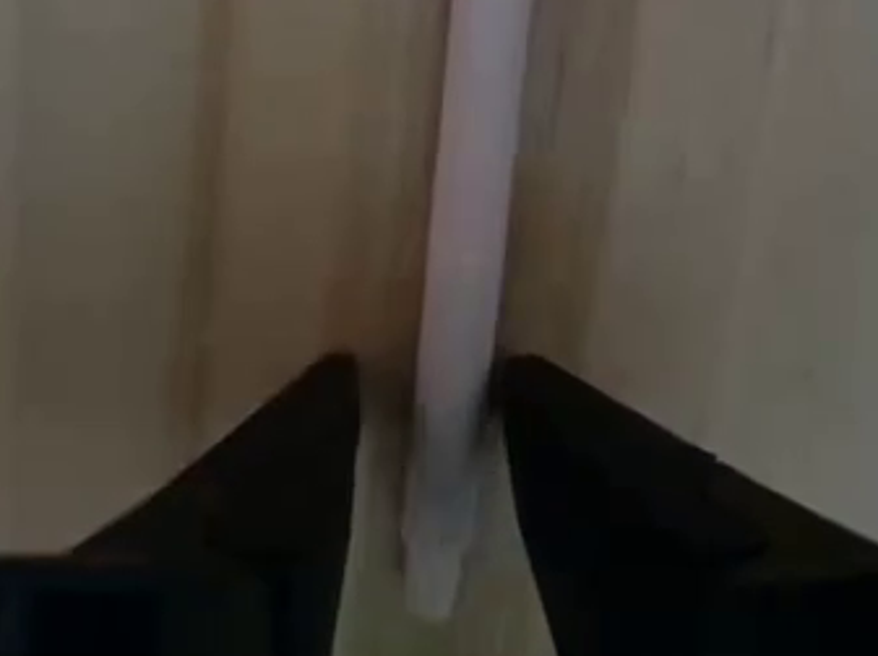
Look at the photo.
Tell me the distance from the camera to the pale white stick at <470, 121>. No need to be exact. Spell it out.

eight centimetres

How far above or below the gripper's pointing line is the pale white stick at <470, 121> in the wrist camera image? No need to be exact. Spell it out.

up four centimetres

